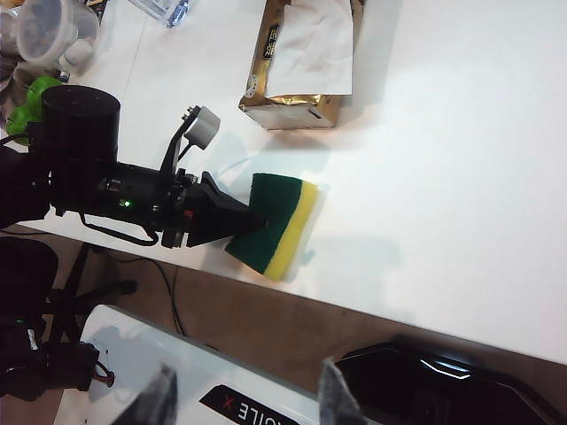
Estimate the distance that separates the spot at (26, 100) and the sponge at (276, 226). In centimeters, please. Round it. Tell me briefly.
Between the spot at (26, 100) and the sponge at (276, 226), the distance is 73cm.
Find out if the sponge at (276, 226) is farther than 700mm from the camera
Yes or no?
no
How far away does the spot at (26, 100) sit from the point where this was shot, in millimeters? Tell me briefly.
The estimated depth of the spot at (26, 100) from the camera is 839mm.
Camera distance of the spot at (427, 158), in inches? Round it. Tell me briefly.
The z-distance from the camera to the spot at (427, 158) is 14in.
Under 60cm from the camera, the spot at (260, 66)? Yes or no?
yes
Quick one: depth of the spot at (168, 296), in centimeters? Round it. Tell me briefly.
Looking through the camera, the spot at (168, 296) is about 173cm away.
